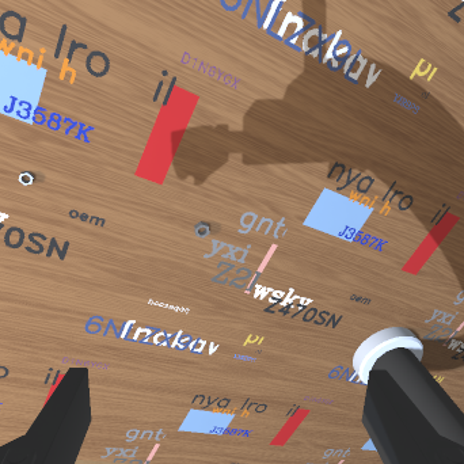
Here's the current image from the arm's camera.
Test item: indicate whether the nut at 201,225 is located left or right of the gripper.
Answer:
Left!
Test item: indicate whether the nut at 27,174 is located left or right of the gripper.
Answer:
Left!
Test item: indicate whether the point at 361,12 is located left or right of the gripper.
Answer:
Right!
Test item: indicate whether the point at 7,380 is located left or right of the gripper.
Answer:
Left!
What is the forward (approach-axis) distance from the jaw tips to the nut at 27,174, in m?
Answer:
Estimated 0.203 meters.
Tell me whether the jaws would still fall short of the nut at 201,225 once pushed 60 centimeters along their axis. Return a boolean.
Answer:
false
